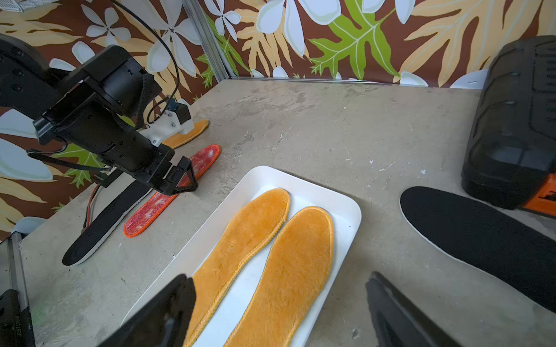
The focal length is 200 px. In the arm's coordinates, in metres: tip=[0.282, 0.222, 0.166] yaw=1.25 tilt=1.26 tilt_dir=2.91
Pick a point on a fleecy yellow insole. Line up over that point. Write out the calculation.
Fleecy yellow insole: at (296, 271)
Spot straight below the gripper: (317, 336)
Error right in the picture ≈ -0.016 m
Error up in the picture ≈ 0.057 m
Picture right, in the arm's axes = (cos(yaw), sin(yaw)) = (cos(1.25), sin(1.25)) = (0.315, 0.949)
Picture up, in the arm's axes = (-sin(yaw), cos(yaw)) = (-0.949, 0.315)
Move = error right × picture right + error up × picture up = -0.016 × (0.315, 0.949) + 0.057 × (-0.949, 0.315) = (-0.059, 0.003) m
New position = tip + move = (0.282, 0.222) + (-0.059, 0.003) = (0.223, 0.225) m
Distance to move = √((-0.059)² + 0.003²) = 0.059 m
Lined up before moving (within 0.02 m)? 0.059 ≥ 0.02, so no
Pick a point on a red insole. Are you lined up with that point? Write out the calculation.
Red insole: at (205, 157)
Spot straight below the gripper: (317, 336)
Error right in the picture ≈ -0.209 m
Error up in the picture ≈ 0.306 m
Picture right, in the arm's axes = (cos(yaw), sin(yaw)) = (cos(1.25), sin(1.25)) = (0.315, 0.949)
Picture up, in the arm's axes = (-sin(yaw), cos(yaw)) = (-0.949, 0.315)
Move = error right × picture right + error up × picture up = -0.209 × (0.315, 0.949) + 0.306 × (-0.949, 0.315) = (-0.356, -0.102) m
New position = tip + move = (0.282, 0.222) + (-0.356, -0.102) = (-0.074, 0.120) m
Distance to move = √((-0.356)² + (-0.102)²) = 0.370 m
Lined up (within 0.02 m)? 0.370 ≥ 0.02, so no
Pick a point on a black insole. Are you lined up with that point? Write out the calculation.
Black insole: at (483, 237)
Spot straight below the gripper: (317, 336)
Error right in the picture ≈ 0.191 m
Error up in the picture ≈ 0.074 m
Picture right, in the arm's axes = (cos(yaw), sin(yaw)) = (cos(1.25), sin(1.25)) = (0.315, 0.949)
Picture up, in the arm's axes = (-sin(yaw), cos(yaw)) = (-0.949, 0.315)
Move = error right × picture right + error up × picture up = 0.191 × (0.315, 0.949) + 0.074 × (-0.949, 0.315) = (-0.010, 0.205) m
New position = tip + move = (0.282, 0.222) + (-0.010, 0.205) = (0.272, 0.427) m
Distance to move = √((-0.010)² + 0.205²) = 0.205 m
Lined up (within 0.02 m)? 0.205 ≥ 0.02, so no
